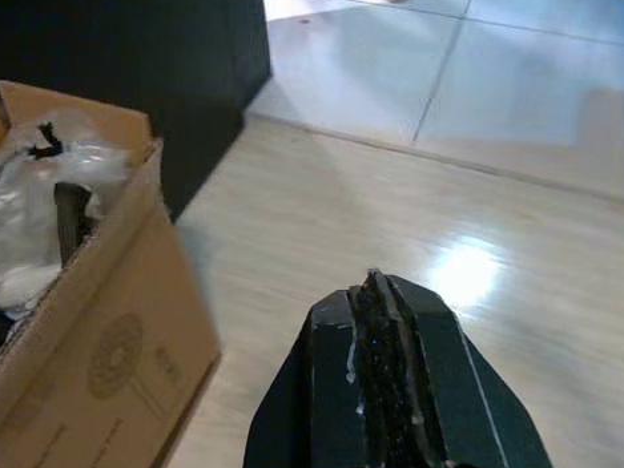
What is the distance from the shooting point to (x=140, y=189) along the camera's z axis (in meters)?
0.44

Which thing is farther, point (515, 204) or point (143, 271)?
point (515, 204)

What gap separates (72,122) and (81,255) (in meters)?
0.14

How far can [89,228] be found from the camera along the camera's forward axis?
43.9 cm

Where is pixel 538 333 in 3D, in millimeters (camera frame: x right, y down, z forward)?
(327, 143, 781)

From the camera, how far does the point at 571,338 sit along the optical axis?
775 millimetres

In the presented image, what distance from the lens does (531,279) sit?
2.727 feet

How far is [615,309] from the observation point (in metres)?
0.80

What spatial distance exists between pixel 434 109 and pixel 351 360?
3.535 feet

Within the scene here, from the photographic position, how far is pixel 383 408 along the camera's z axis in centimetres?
6.6

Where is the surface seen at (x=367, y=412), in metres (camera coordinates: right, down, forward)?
(0.007, 0.022, 0.065)

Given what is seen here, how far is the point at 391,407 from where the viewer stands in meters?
0.07

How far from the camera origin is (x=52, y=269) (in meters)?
0.47

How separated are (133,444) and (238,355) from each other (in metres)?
0.22

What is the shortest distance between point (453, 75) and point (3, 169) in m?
0.95

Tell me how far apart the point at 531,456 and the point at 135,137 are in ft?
1.56

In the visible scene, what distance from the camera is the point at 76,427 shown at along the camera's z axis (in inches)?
18.27

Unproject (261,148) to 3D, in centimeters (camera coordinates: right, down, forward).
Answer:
(-9.6, -16.4, 104.9)

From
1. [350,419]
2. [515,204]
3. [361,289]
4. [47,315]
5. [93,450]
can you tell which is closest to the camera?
[350,419]

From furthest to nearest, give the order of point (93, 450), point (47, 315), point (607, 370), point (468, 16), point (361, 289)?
point (468, 16), point (607, 370), point (93, 450), point (47, 315), point (361, 289)

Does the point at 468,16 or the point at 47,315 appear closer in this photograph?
the point at 47,315

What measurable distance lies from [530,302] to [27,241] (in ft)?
2.21

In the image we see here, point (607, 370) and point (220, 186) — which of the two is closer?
point (607, 370)
